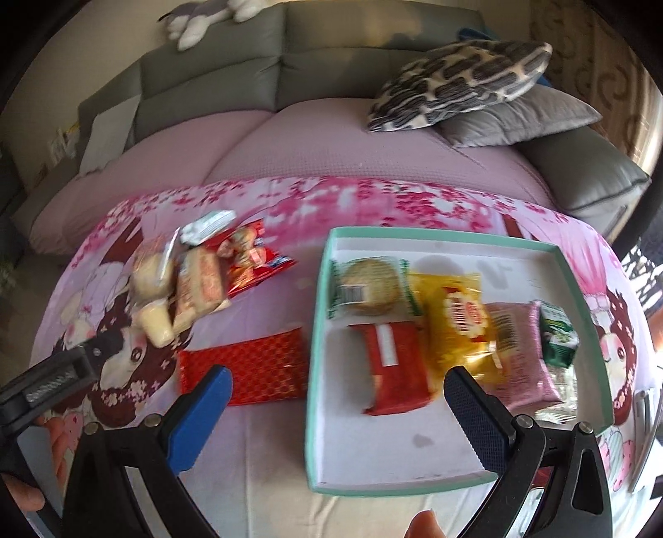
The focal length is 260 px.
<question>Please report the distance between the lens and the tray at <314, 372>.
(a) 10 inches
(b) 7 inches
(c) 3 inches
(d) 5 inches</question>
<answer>b</answer>
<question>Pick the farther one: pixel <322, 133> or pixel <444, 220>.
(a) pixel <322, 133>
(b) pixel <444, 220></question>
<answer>a</answer>
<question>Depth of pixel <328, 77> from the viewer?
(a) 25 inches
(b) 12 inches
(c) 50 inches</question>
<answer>a</answer>
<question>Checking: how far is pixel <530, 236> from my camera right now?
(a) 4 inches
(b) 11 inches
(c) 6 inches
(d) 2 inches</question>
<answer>b</answer>
